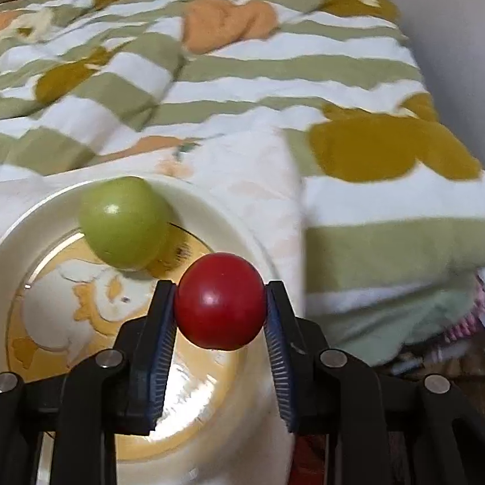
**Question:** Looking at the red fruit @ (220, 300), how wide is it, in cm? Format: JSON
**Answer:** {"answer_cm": 3.0}

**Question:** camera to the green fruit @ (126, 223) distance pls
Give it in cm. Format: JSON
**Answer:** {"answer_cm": 19.1}

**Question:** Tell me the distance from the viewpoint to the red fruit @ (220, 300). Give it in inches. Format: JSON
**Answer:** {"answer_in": 4.2}

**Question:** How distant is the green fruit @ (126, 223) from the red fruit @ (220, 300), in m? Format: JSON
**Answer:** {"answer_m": 0.101}

